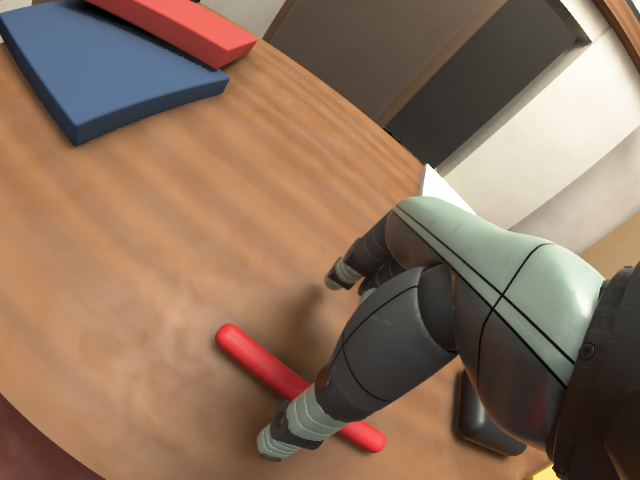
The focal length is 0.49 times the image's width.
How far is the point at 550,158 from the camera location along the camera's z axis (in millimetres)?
1369

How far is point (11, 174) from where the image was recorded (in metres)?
0.14

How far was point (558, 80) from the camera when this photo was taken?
3.629 feet

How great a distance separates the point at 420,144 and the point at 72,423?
1.78 meters

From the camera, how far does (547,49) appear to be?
3.443ft

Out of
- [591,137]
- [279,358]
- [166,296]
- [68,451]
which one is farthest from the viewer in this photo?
[591,137]

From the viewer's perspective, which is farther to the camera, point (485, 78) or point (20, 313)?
point (485, 78)

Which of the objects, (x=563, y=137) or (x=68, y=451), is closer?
(x=68, y=451)

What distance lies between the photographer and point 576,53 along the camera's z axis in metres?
1.01

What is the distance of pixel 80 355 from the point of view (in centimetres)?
13.1

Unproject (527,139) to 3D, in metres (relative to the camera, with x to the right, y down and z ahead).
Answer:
(1.122, -0.543, 1.364)

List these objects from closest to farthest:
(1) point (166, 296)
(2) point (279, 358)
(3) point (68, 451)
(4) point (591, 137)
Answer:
(3) point (68, 451) < (1) point (166, 296) < (2) point (279, 358) < (4) point (591, 137)

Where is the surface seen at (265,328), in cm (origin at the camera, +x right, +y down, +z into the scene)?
(-3.9, 6.3, 21.4)

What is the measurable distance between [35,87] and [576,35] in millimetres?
2092

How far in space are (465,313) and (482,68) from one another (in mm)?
1662

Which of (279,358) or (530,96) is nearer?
(279,358)

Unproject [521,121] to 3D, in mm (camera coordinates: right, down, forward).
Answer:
(1062, -624, 1321)

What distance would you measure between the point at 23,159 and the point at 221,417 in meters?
0.24

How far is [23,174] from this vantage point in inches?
5.99

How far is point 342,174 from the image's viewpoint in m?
0.39

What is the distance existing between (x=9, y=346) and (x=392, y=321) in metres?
0.20

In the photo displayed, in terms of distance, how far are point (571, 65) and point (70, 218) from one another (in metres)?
1.89

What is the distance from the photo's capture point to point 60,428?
10.2cm
